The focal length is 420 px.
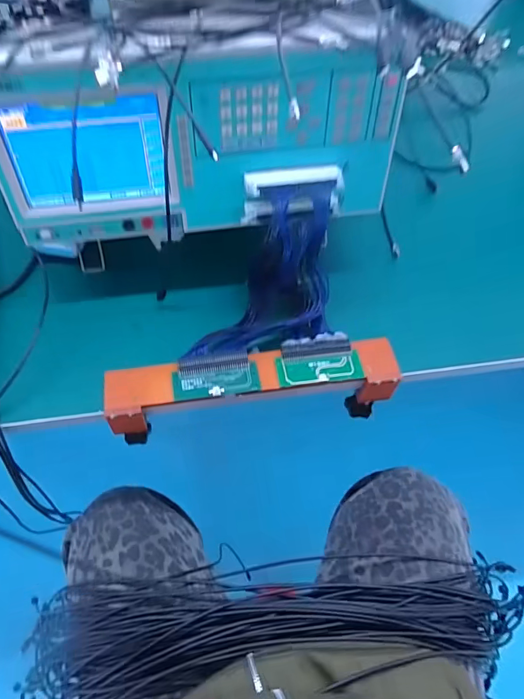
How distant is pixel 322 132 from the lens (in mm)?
469

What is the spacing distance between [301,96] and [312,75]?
1.9cm

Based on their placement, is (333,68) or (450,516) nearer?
(333,68)

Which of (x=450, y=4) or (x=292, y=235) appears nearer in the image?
(x=292, y=235)

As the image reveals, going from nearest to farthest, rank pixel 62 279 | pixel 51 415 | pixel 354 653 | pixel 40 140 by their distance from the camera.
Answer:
pixel 354 653, pixel 40 140, pixel 51 415, pixel 62 279

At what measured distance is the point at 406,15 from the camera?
1026 mm

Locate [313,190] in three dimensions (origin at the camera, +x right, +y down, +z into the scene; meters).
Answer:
(0.051, -0.163, 0.463)

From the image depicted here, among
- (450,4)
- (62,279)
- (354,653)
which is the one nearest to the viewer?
(354,653)

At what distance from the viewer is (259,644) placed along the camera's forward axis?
15.79 inches

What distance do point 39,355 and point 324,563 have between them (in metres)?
0.471

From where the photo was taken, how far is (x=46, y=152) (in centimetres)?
43.4

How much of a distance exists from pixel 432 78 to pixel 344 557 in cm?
85.3

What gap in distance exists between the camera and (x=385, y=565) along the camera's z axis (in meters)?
0.522

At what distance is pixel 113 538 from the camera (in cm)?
51.8

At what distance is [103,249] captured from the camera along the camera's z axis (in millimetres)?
581

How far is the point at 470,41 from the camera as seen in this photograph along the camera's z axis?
95.7 cm

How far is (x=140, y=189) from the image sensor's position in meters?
0.475

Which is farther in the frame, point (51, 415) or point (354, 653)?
point (51, 415)

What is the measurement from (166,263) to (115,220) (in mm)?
150

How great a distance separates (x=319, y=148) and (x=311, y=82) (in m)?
0.062

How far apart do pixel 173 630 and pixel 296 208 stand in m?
0.462

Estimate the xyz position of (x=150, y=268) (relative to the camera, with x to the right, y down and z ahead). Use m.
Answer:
(-0.167, -0.118, 0.628)

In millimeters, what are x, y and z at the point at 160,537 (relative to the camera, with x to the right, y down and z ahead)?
(-136, 251, 536)
